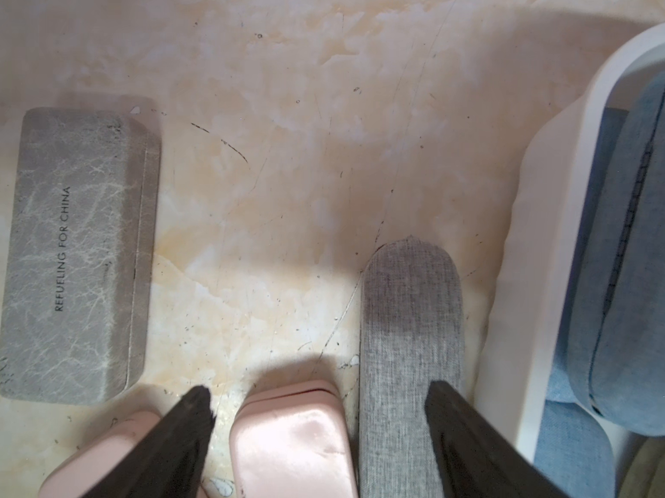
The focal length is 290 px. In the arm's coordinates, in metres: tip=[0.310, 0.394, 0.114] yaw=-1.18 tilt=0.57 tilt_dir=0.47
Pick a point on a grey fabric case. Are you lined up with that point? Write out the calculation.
Grey fabric case: at (77, 280)
Going straight down, the gripper lands at: (323, 343)
Gap right in the image ~ -0.142 m
Gap up in the image ~ 0.039 m
Image right, in the arm's axes = (cos(yaw), sin(yaw)) = (cos(-1.18), sin(-1.18)) = (0.381, -0.925)
Image up, in the arm's axes = (-sin(yaw), cos(yaw)) = (0.925, 0.381)
Move = gap right * image right + gap up * image up = -0.142 * (0.381, -0.925) + 0.039 * (0.925, 0.381) = (-0.018, 0.146) m
Target = tip + move = (0.310, 0.394) + (-0.018, 0.146) = (0.292, 0.540) m
Length of the move = sqrt((-0.018)**2 + 0.146**2) = 0.147 m
Lined up (within 0.02 m)? 0.147 >= 0.02, so no
